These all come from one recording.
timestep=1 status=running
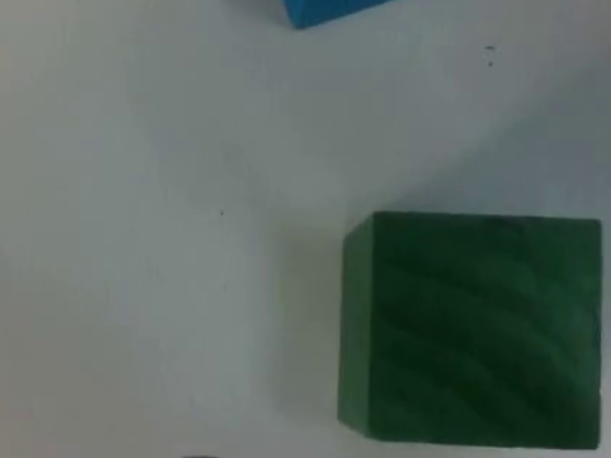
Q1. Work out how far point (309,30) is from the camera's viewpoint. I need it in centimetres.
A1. 25.3 cm

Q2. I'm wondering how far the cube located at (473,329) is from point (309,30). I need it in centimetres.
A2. 10.3 cm

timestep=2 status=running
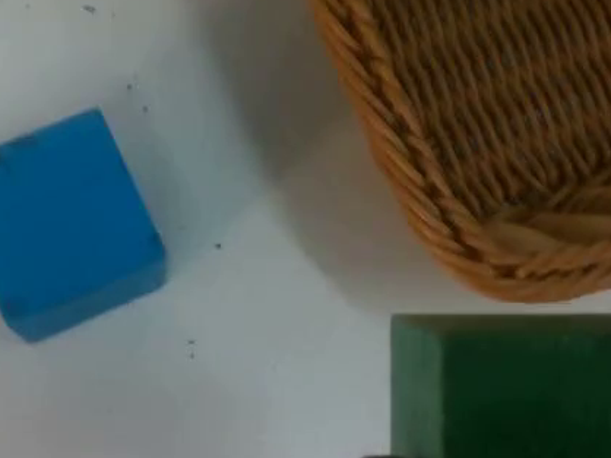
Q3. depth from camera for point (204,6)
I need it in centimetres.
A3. 32.9 cm

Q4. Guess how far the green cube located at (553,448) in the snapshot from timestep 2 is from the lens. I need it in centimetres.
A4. 9.6 cm

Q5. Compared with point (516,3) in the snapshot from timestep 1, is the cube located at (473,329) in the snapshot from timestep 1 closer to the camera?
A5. yes

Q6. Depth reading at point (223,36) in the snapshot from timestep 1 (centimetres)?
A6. 25.1 cm

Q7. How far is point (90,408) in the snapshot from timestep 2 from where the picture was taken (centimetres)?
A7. 29.1 cm

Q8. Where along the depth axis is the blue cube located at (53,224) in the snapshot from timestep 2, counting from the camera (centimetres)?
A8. 25.4 cm

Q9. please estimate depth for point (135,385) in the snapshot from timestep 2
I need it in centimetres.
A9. 29.5 cm

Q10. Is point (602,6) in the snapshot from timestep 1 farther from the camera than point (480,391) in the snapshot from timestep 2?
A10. yes

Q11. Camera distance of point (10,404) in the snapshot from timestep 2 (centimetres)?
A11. 28.7 cm

